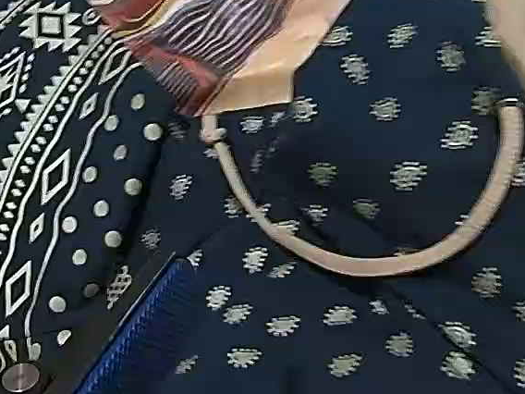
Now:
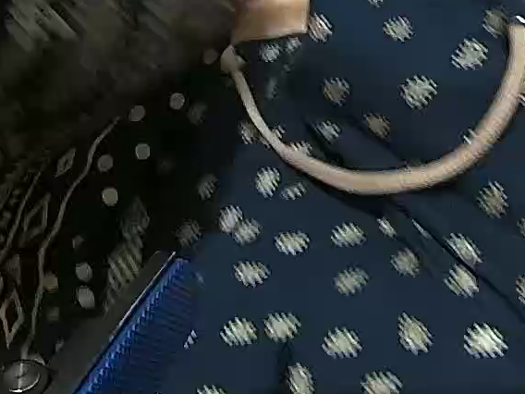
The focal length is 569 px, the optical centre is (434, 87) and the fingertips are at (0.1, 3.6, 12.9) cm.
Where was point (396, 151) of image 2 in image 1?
[387, 234]
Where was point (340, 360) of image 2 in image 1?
out of view
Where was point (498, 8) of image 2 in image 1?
[487, 88]
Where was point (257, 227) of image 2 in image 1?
[247, 309]
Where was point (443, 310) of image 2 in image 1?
out of view
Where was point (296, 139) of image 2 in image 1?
[283, 217]
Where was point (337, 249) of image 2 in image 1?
[330, 330]
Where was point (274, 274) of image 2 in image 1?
[267, 356]
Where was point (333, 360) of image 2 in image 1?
out of view
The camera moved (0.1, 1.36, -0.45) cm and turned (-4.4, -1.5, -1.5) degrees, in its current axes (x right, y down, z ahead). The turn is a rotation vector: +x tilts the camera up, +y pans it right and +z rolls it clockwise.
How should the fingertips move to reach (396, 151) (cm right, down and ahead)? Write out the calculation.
Same point in image 1: (387, 234)
Lens distortion: too large to triangulate
Depth ~ 20.5 cm
Right of the camera = (x - centre x) * depth / focal length = (396 - 434) * 20.5 / 569 = -1.4 cm
Down from the camera = (y - centre y) * depth / focal length = (151 - 87) * 20.5 / 569 = 2.3 cm
From the fingertips = (right, down, depth) - fingertips = (-1.4, 2.3, 20.5) - (0.1, 3.6, 12.9) = (-1.5, -1.3, 7.6) cm
Would closing now pinch that exact spot? no
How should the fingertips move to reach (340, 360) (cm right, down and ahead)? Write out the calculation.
Same point in image 1: out of view, so can't triangulate
Depth ~ 17.1 cm
Right of the camera ~ -3.1 cm
Down from the camera ~ 9.0 cm
From the fingertips = (right, down, depth) - fingertips = (-3.1, 9.0, 17.1) - (0.1, 3.6, 12.9) = (-3.2, 5.4, 4.2) cm
Would closing now pinch that exact spot? no
